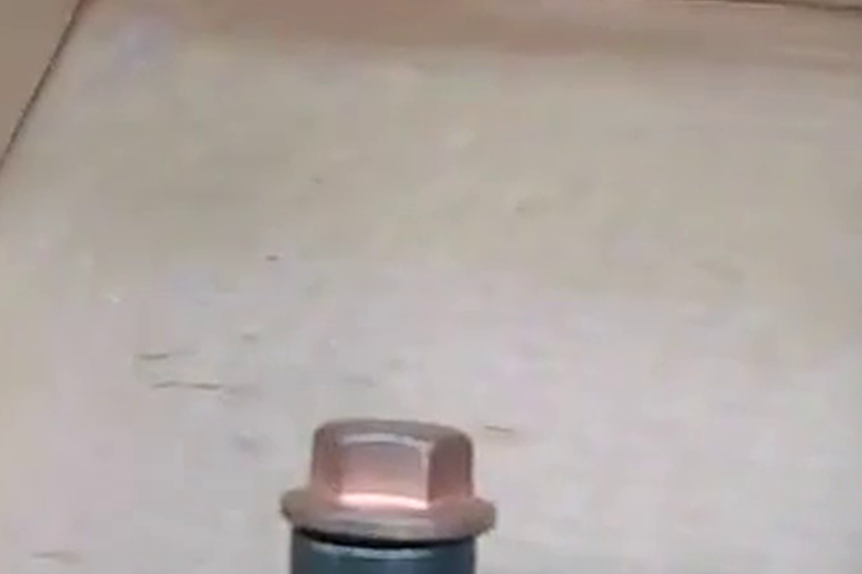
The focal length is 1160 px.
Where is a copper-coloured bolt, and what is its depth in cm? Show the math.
Location: (388, 480)
Edge pixels: (385, 542), (393, 422)
Apparent size = sqrt((393 - 385)**2 + (542 - 422)**2) = 120 px
Actual size ~ 1.1 cm
Depth = focal length * actual size / apparent size = 1160 * 1.1 / 120 = 10.6 cm
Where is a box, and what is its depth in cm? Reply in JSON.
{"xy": [825, 197], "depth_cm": 17.5}
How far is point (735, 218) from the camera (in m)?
0.177
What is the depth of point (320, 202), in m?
0.194
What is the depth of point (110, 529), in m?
0.180
